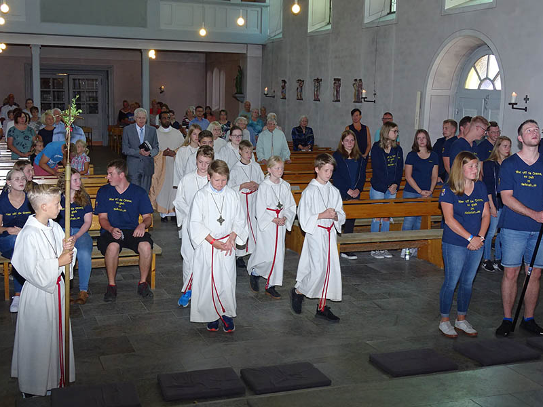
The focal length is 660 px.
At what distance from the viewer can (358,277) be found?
8.33 meters

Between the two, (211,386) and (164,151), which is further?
(164,151)

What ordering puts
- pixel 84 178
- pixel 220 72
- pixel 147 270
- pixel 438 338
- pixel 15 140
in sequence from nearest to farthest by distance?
pixel 438 338 → pixel 147 270 → pixel 84 178 → pixel 15 140 → pixel 220 72

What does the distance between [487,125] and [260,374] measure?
17.7 ft

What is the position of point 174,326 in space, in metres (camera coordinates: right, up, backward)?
(-0.93, -1.19, -6.34)

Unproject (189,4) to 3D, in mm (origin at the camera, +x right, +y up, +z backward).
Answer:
(-2473, 5973, -19747)

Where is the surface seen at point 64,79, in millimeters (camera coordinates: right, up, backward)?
(-7831, 4704, -24867)

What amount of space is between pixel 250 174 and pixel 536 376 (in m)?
4.79

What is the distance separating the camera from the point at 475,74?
12856 mm

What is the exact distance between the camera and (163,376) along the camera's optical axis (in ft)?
15.4

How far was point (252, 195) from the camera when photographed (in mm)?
8547

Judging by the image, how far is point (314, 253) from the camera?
256 inches

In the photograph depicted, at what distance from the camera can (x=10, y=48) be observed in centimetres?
2419

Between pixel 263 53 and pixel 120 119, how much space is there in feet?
18.5

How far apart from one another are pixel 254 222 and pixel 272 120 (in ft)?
11.3

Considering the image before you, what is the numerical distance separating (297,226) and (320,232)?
296cm

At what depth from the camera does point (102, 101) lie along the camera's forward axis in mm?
25649

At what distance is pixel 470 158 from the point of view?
5717 millimetres

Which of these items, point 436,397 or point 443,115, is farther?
point 443,115

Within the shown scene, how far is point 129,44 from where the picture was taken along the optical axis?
1950cm

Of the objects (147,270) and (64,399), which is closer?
(64,399)

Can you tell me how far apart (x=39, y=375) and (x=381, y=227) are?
6.11 metres

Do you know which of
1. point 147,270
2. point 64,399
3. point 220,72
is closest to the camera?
point 64,399
